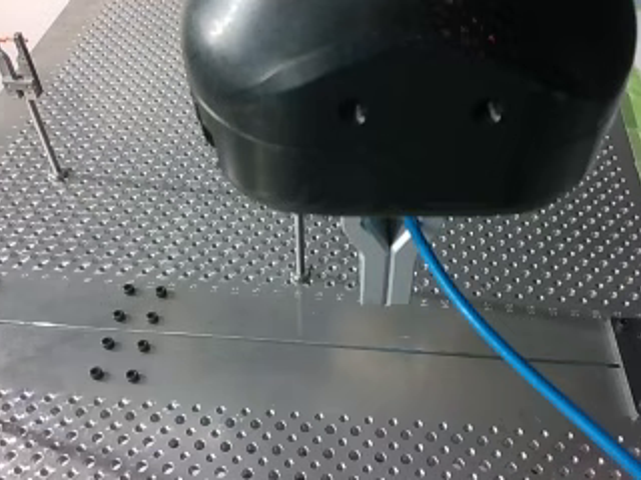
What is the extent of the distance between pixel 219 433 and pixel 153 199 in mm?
288

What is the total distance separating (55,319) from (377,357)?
29.2 centimetres

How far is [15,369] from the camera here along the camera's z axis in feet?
1.707

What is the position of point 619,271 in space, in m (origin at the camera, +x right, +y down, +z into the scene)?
(0.297, 0.031, 0.598)

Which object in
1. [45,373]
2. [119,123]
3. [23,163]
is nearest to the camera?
[45,373]

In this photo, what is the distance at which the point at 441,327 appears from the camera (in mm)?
551

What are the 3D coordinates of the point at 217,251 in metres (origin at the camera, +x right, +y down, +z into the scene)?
(-0.103, 0.011, 0.614)

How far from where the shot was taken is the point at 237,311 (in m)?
0.563

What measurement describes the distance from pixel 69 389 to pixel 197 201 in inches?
9.42

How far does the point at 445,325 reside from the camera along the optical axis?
553mm

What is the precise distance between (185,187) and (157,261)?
109mm

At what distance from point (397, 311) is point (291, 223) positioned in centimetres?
15.5

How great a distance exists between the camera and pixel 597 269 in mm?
600

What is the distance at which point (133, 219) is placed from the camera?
64.4 cm

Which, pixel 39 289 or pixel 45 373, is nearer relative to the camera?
pixel 45 373

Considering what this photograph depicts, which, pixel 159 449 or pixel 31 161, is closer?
pixel 159 449

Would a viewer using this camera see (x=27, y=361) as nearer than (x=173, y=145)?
Yes

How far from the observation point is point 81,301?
0.571m

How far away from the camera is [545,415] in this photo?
0.492 metres

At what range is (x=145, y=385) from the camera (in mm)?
510

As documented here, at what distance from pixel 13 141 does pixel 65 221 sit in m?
0.162

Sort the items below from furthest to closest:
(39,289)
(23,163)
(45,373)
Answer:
(23,163), (39,289), (45,373)

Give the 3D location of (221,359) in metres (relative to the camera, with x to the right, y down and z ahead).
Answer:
(-0.086, 0.103, 0.527)
